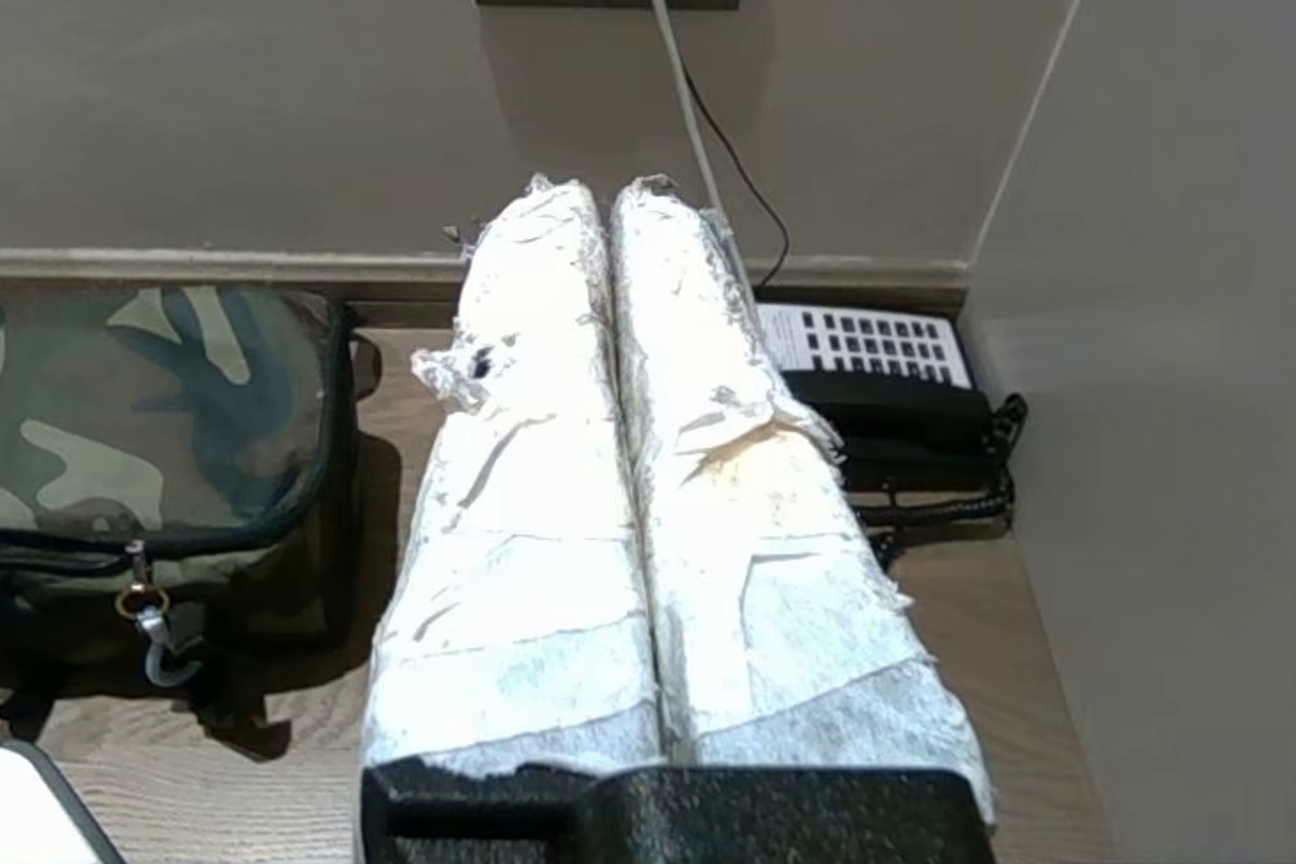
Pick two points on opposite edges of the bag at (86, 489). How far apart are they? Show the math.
True size ≈ 27.1 cm
Opposite edges: (82, 295), (92, 693)
Size in the image = √((92 - 82)² + (693 - 295)²) = 398 px
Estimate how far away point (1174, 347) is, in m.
0.651
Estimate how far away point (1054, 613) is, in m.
0.801
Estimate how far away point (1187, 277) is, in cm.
64.0
